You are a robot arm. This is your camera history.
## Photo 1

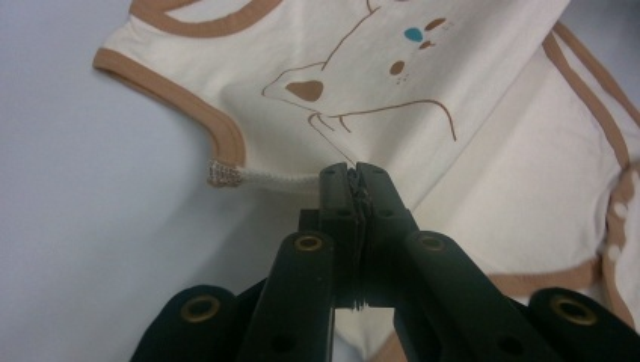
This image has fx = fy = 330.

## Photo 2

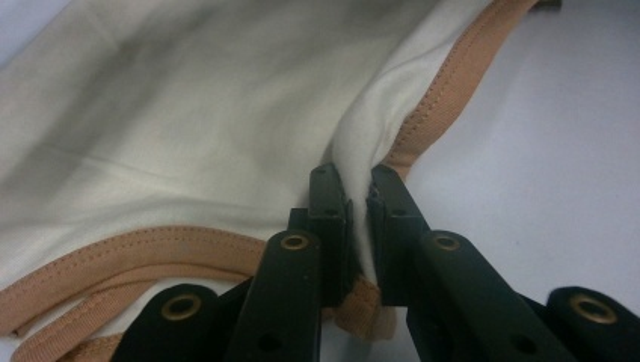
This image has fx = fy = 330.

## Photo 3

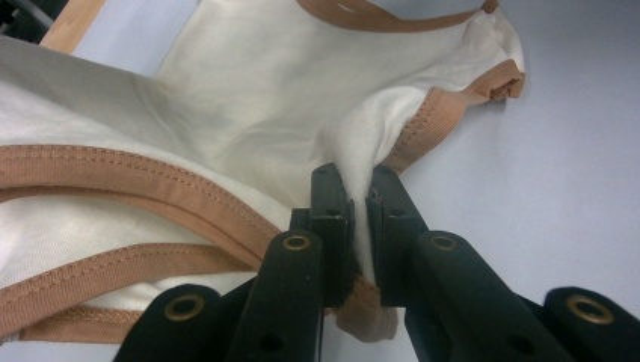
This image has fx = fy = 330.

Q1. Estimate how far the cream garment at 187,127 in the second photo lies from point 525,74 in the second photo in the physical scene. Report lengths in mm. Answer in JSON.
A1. {"value_mm": 130}

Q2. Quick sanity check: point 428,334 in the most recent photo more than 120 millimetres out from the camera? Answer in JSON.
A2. {"value": false}

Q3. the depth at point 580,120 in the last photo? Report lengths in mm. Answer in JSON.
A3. {"value_mm": 156}

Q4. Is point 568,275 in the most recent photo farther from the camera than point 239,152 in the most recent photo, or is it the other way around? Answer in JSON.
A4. {"value": "point 239,152 in the most recent photo"}

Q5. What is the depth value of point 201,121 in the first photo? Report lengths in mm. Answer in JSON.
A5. {"value_mm": 184}

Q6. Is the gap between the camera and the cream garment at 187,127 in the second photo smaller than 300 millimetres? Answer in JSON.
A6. {"value": true}

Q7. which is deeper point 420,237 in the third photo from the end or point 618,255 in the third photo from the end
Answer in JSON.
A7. {"value": "point 618,255 in the third photo from the end"}

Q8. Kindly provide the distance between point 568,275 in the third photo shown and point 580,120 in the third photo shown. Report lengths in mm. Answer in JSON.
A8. {"value_mm": 76}

